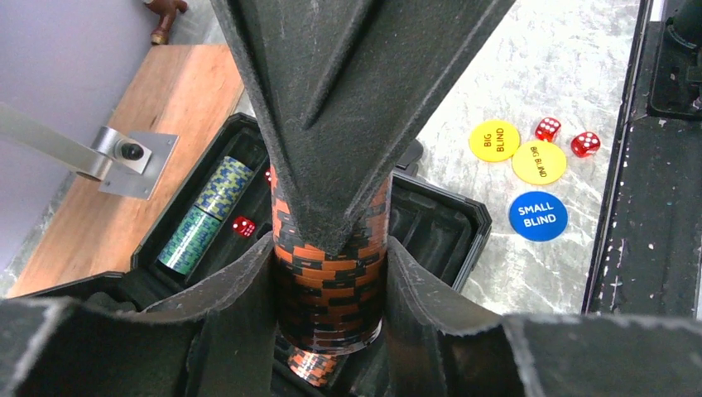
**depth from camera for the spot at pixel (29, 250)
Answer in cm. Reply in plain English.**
The camera is separated from the spot at pixel (29, 250) by 51.4 cm.

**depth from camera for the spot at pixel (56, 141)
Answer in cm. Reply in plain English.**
The camera is separated from the spot at pixel (56, 141) by 38.9 cm.

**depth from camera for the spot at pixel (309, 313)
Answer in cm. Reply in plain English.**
The camera is separated from the spot at pixel (309, 313) by 11.5 cm.

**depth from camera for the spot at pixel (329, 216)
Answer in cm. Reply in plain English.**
The camera is separated from the spot at pixel (329, 216) by 9.6 cm.

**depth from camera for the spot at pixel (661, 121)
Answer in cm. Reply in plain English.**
The camera is separated from the spot at pixel (661, 121) by 33.0 cm.

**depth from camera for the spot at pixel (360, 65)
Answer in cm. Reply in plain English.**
The camera is separated from the spot at pixel (360, 65) by 7.9 cm.

